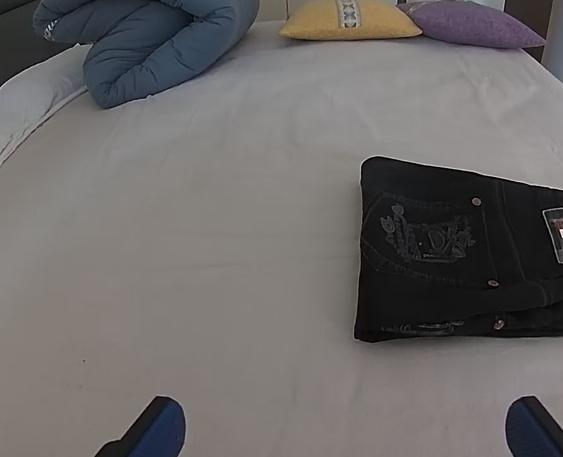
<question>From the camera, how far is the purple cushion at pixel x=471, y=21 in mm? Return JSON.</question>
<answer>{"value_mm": 1040}</answer>
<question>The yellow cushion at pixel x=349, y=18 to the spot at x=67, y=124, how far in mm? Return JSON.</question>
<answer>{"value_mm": 893}</answer>
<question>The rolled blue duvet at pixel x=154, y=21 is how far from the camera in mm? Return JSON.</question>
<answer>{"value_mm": 908}</answer>
